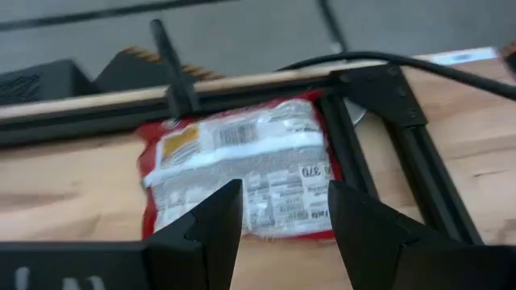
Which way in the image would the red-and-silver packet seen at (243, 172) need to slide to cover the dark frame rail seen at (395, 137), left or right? right
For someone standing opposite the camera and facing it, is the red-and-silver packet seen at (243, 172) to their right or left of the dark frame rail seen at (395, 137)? right
